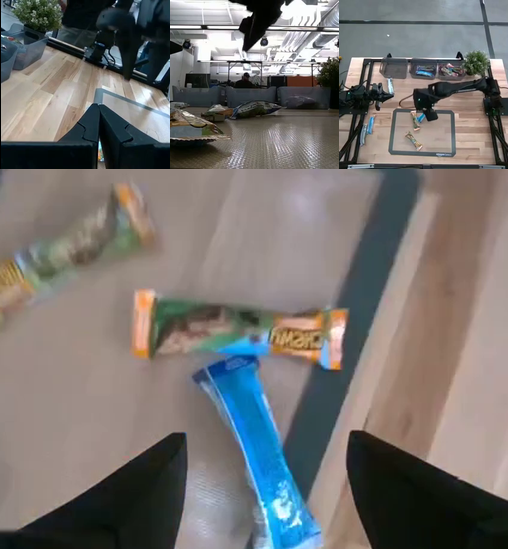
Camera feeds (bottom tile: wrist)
### Compute the x-y correction (tool frame, no approach) needed to point the gripper at the tan-green bar at pixel (237, 331).
0.7 centimeters left / 0.1 centimeters up

### Along the approach vector, what's the offset from the TCP to the tan-green bar at pixel (237, 331)?
(A) 13.9 centimeters (B) 8.2 centimeters
(A)

### Robot, how far are your fingertips from the bright blue bar at pixel (260, 458)?
(A) 11.8 centimeters (B) 5.5 centimeters
(A)

